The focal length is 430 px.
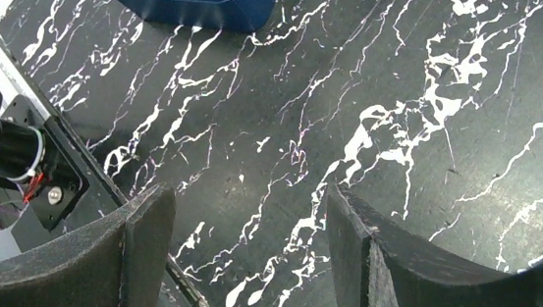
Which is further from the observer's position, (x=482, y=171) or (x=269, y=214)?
(x=269, y=214)

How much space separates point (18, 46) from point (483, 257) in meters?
0.624

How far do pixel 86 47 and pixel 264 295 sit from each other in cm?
37.7

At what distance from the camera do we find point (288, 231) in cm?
34.2

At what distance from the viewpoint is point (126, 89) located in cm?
46.8

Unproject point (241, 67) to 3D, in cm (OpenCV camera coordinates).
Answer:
(-2.9, -8.3, 40.7)

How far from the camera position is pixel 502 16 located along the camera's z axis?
0.312 metres

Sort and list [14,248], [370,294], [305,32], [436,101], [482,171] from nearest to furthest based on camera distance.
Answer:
[370,294], [482,171], [436,101], [305,32], [14,248]

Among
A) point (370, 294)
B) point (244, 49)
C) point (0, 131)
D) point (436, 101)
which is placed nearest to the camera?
point (370, 294)

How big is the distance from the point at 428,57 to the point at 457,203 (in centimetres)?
11.5

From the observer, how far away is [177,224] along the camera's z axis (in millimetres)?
391

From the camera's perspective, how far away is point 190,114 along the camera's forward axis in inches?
16.46

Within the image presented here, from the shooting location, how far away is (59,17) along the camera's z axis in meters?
0.563

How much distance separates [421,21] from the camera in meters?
0.339

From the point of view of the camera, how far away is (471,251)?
282mm

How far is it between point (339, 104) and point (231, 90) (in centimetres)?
11.0

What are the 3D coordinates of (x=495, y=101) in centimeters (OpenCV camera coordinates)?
(15.8, -3.7, 30.0)

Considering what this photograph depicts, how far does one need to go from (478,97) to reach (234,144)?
203 millimetres

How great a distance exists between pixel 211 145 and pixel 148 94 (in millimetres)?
108

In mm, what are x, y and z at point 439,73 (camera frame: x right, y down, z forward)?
(128, -61, 322)

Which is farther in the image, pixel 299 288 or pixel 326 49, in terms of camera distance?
pixel 326 49

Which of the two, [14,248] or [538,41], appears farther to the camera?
[14,248]

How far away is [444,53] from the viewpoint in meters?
0.324
